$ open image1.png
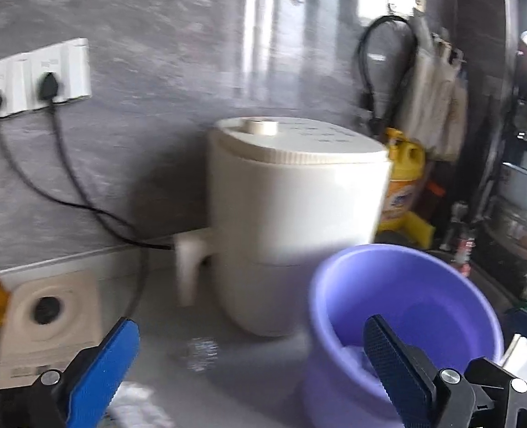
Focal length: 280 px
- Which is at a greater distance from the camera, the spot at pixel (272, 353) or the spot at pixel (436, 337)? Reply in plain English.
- When the spot at pixel (272, 353) and the spot at pixel (436, 337) are compared by camera distance, the farther is the spot at pixel (272, 353).
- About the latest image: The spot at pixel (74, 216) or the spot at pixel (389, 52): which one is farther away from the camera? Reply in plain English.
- As for the spot at pixel (74, 216) and the spot at pixel (389, 52), the farther away is the spot at pixel (389, 52).
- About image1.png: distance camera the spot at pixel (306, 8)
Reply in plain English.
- The distance between the lens and the spot at pixel (306, 8) is 38.5 centimeters.
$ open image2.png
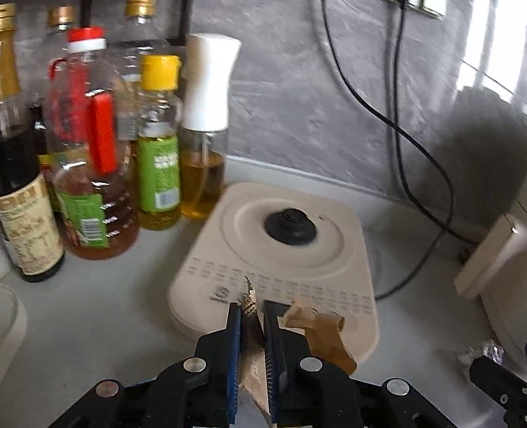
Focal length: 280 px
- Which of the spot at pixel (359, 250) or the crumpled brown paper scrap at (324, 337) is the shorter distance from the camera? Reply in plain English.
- Between the spot at pixel (359, 250) and the crumpled brown paper scrap at (324, 337), the one closer to the camera is the crumpled brown paper scrap at (324, 337).
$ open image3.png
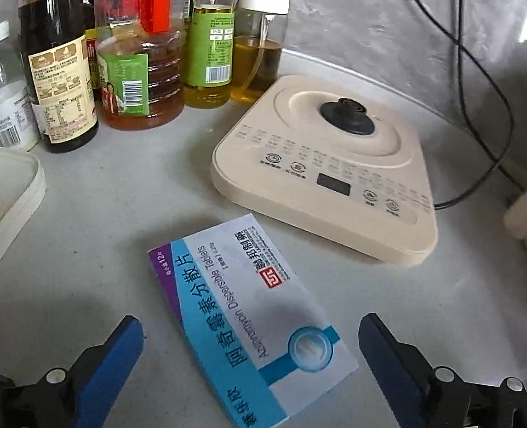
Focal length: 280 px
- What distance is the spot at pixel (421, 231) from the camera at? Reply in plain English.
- The depth of the spot at pixel (421, 231) is 17.5 centimeters.
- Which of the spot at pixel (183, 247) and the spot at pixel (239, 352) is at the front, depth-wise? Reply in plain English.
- The spot at pixel (183, 247) and the spot at pixel (239, 352) differ in depth, and the closer of them is the spot at pixel (239, 352).
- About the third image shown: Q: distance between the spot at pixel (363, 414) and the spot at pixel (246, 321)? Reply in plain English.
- The direct distance between the spot at pixel (363, 414) and the spot at pixel (246, 321) works out to 8.5 centimeters.
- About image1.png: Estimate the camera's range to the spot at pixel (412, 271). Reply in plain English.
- Seen from the camera, the spot at pixel (412, 271) lies at a depth of 28.7 centimeters.
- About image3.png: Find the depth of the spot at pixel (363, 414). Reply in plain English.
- The image puts the spot at pixel (363, 414) at a depth of 11.6 centimeters.
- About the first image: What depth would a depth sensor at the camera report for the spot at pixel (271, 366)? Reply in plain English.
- The camera depth at the spot at pixel (271, 366) is 32.3 centimeters.
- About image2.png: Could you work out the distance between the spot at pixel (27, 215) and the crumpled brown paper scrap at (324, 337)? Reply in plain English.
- The 3D distance between the spot at pixel (27, 215) and the crumpled brown paper scrap at (324, 337) comes to 24.1 centimeters.
